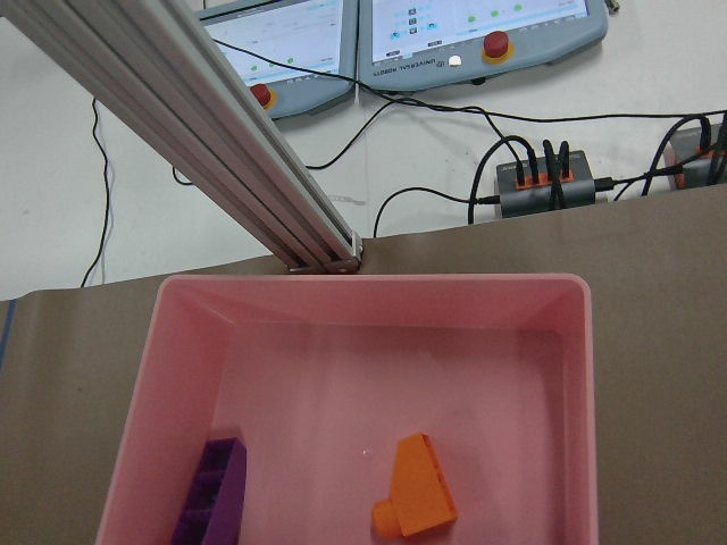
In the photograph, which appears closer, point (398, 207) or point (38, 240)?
point (398, 207)

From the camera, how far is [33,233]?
809 millimetres

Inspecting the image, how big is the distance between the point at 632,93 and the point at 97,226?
73.1 cm

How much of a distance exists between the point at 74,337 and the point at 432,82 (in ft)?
1.660

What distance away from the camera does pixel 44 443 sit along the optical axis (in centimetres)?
52.7

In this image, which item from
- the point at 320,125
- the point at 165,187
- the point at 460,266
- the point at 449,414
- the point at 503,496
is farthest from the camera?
the point at 165,187

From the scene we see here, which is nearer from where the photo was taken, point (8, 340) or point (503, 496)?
point (503, 496)

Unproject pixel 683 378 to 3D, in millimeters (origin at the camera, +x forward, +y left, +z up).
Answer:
(382, -232, -79)

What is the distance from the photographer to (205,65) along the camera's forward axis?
0.264 m

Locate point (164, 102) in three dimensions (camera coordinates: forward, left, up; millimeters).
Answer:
(278, 106, 89)

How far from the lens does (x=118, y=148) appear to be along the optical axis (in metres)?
0.822

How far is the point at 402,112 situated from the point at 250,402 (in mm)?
411

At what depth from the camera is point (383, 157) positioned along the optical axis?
2.174 feet

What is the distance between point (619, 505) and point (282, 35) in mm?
700

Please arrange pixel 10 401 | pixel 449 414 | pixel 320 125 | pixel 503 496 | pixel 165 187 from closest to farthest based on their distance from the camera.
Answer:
pixel 503 496, pixel 449 414, pixel 10 401, pixel 320 125, pixel 165 187

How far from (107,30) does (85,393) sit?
0.417 metres

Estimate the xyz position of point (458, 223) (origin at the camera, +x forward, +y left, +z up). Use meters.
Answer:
(0.596, -0.106, 0.054)

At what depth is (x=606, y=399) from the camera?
392 millimetres

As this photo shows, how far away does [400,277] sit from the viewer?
36.7 cm

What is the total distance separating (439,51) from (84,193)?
22.29 inches

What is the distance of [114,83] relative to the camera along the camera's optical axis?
264 mm

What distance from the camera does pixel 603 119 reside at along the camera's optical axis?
0.591 m

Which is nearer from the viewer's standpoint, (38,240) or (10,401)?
(10,401)
